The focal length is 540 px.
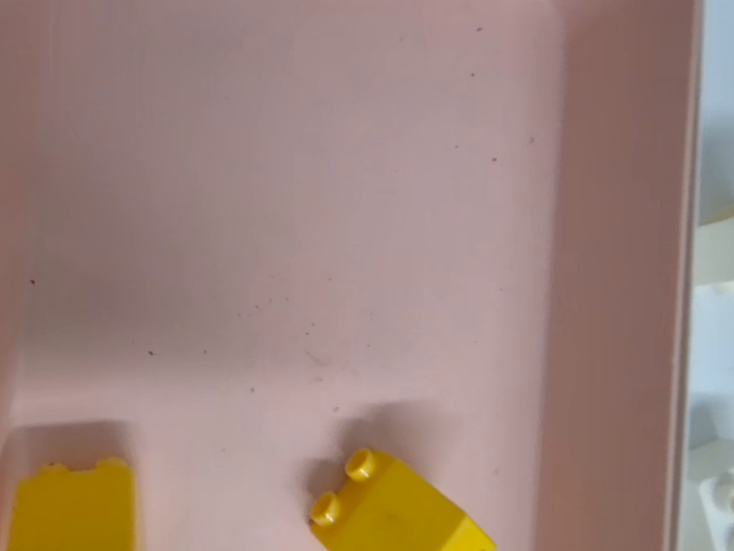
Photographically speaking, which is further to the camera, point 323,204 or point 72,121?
point 323,204

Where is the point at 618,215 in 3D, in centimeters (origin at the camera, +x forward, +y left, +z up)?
(18.8, -7.1, 1.5)

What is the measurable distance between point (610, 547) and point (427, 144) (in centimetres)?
12.6

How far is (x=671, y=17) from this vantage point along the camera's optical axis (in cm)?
18.6

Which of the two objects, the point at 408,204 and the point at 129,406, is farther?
the point at 408,204

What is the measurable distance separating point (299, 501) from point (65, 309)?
8.9 cm

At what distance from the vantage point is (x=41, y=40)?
0.480 ft

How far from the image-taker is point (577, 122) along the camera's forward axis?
20.6 cm

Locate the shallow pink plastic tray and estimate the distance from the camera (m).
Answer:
(332, 122), 0.181 m

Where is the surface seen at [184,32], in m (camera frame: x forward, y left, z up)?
(0.166, 0.057, 0.069)

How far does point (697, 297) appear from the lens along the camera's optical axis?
22.7 cm

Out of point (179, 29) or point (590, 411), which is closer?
point (179, 29)

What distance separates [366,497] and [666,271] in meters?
0.101

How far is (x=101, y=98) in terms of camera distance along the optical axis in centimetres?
15.4

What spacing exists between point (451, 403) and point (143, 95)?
0.433 feet

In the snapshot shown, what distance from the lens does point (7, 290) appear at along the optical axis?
5.04 inches

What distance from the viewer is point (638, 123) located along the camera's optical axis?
188mm

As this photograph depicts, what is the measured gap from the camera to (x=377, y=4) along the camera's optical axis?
0.191m
